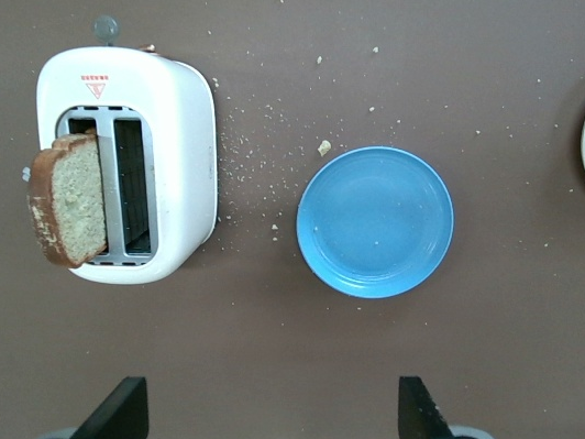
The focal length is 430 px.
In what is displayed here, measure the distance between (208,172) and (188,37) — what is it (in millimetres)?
166

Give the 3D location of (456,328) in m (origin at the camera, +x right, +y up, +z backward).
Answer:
(0.231, -0.153, -0.590)

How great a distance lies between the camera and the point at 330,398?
623 mm

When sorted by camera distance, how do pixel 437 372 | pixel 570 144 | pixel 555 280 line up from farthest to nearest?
pixel 437 372
pixel 555 280
pixel 570 144

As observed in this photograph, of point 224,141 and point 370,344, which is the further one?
point 370,344

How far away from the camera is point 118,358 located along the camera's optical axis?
0.620m

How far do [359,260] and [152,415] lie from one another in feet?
1.290

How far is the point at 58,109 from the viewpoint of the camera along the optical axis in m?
0.379

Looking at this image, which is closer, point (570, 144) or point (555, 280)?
point (570, 144)

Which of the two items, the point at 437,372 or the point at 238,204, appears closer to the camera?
the point at 238,204

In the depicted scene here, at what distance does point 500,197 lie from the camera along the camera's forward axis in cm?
54.4

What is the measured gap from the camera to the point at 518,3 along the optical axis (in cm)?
49.0

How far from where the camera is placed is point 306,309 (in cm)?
59.1

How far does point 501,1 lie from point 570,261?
1.126 ft

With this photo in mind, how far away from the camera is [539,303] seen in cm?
57.6

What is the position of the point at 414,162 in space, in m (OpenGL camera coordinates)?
(0.149, 0.070, -0.518)

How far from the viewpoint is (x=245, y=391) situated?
62.6 centimetres

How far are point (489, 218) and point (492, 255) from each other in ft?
0.172

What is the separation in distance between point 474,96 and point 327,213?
23.1cm

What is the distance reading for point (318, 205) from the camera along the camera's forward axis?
0.544 m

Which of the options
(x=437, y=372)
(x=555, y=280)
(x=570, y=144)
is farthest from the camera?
(x=437, y=372)

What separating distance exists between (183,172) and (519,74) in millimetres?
413

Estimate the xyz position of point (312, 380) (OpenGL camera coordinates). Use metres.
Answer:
(0.030, -0.234, -0.617)
